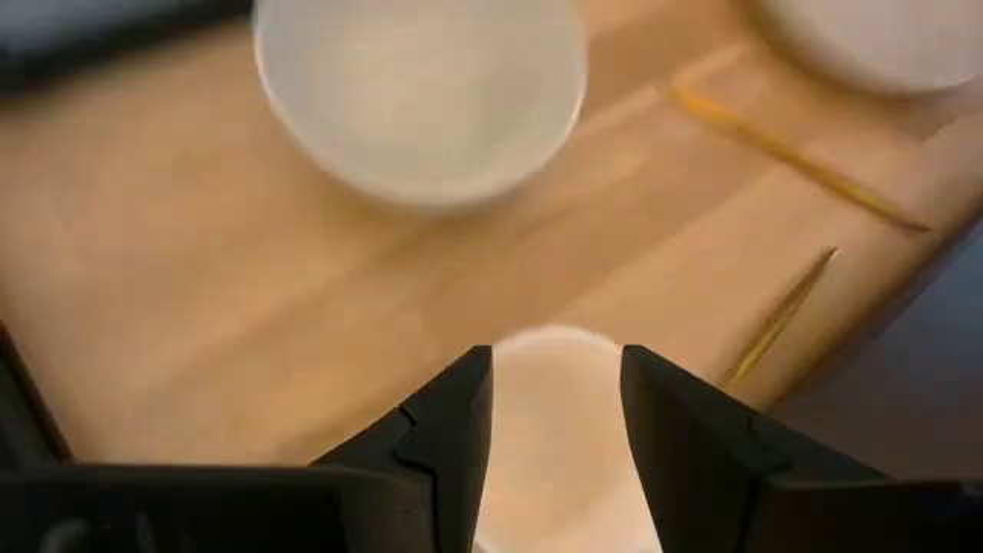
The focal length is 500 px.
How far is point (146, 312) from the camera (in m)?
0.238
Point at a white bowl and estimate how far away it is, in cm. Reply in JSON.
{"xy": [424, 89], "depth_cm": 26.3}
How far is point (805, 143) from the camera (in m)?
0.352
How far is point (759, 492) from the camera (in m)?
0.055
